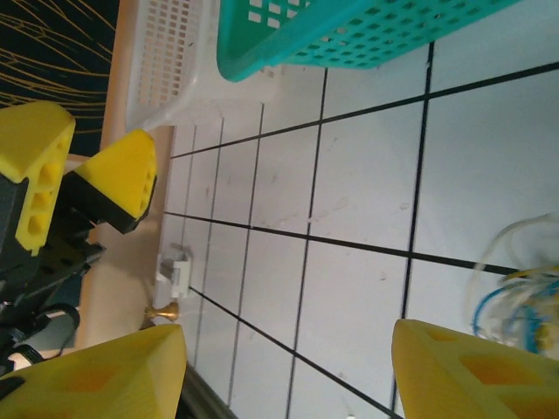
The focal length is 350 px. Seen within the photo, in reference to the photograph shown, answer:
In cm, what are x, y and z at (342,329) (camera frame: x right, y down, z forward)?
(4.7, 8.6, 25.4)

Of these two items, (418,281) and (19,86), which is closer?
(418,281)

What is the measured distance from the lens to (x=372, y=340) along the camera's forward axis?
232mm

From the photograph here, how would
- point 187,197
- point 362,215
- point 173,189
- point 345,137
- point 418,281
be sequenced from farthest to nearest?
point 173,189 → point 187,197 → point 345,137 → point 362,215 → point 418,281

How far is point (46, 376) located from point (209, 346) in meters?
0.389

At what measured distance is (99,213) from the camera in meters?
0.255

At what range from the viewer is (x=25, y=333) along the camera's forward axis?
20.7cm

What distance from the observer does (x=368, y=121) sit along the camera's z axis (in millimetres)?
254

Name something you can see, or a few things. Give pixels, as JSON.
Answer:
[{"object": "cables", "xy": [523, 307]}]

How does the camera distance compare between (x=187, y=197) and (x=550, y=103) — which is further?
(x=187, y=197)

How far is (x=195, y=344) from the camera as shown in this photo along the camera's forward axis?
463 mm

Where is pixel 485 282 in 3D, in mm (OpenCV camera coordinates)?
(107, 36, 178)

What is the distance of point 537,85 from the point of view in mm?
167

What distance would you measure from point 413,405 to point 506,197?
0.136 m

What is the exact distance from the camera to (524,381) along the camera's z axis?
0.062m

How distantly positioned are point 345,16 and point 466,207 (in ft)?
0.396

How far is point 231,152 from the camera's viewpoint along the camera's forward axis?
1.409 ft

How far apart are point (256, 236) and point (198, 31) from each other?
0.196 m
